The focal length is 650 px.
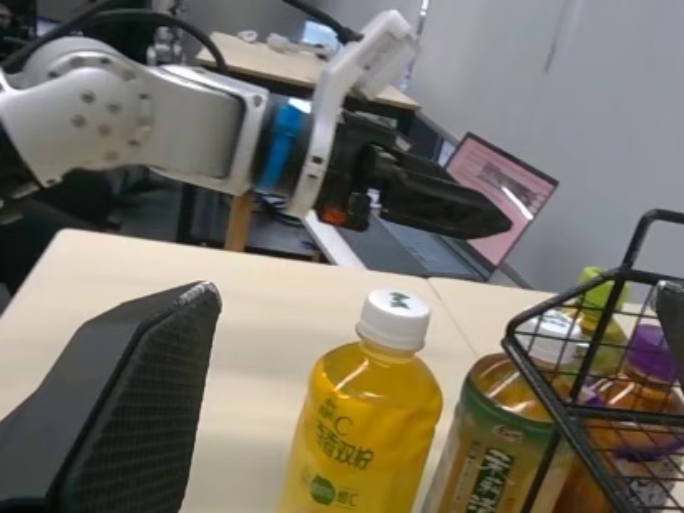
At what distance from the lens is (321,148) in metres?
0.342

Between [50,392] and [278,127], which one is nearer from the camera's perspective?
[50,392]

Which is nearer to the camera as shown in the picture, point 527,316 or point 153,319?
point 153,319

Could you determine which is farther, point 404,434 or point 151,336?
point 404,434

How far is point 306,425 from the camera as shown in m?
0.306

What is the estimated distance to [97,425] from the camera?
65 mm

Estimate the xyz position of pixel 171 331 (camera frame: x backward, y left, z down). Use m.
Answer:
(-0.083, 0.021, 0.009)

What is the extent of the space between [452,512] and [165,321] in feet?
0.958

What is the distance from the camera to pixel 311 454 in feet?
0.994

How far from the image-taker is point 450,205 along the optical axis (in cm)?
35.8

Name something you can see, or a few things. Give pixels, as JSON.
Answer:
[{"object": "open laptop", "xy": [497, 190]}]

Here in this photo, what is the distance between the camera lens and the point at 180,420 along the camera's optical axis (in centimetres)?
8.6

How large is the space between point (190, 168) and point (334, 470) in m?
0.167

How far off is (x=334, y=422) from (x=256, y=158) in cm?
14.3

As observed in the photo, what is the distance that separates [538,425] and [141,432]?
10.44 inches

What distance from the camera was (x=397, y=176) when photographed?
35.4 cm

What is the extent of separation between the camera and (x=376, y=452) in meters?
0.291

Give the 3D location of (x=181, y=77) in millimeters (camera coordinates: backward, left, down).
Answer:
(-329, 79, -89)
